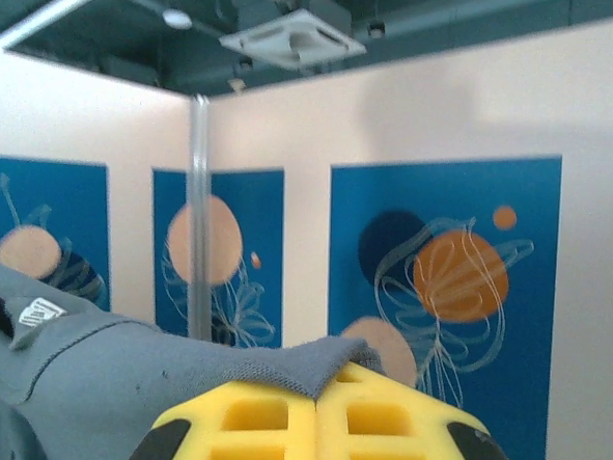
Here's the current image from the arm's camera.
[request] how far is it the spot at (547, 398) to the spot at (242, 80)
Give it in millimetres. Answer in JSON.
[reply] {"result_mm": 4298}
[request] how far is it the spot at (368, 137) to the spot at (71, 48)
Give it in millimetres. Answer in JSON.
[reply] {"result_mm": 4650}
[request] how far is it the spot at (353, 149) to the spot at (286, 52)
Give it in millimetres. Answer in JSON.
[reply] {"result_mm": 3197}
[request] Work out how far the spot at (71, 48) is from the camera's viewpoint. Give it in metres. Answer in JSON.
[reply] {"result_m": 4.256}
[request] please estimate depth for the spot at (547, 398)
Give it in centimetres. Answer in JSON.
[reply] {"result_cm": 62.7}
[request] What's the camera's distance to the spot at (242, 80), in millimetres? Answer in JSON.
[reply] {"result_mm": 4354}
